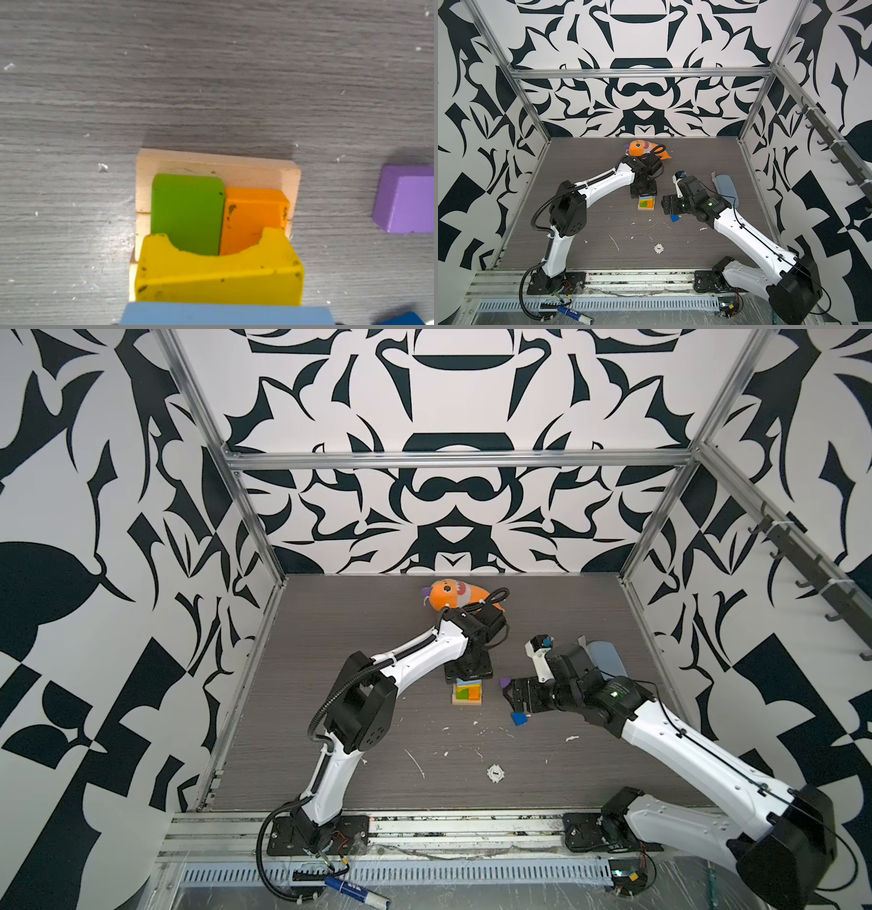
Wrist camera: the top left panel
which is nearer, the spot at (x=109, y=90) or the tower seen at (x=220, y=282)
the tower seen at (x=220, y=282)
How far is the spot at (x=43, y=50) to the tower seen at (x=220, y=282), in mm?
about 113 millimeters
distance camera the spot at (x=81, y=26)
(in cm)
about 12.9 centimeters
